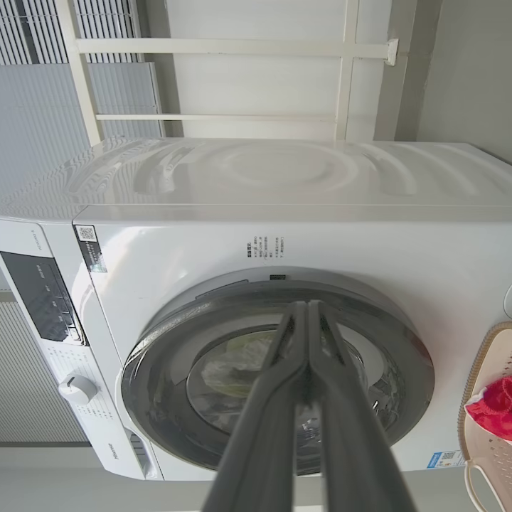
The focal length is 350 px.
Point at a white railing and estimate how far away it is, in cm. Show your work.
Position in the image: (345, 50)
Edges: (72, 72), (352, 72)
Span in pixels = 352 - 72 = 280 px
Physical span ≈ 86.3 cm
Distance = focal length · physical span / span in pixels = 350 · 86.3 / 280 = 107.9 cm
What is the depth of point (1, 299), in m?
1.524
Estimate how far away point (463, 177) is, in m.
0.581
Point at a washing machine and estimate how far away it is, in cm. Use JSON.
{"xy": [163, 244], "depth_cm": 43.6}
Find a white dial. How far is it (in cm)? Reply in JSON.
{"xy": [77, 388], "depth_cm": 58.7}
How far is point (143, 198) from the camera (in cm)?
47.7
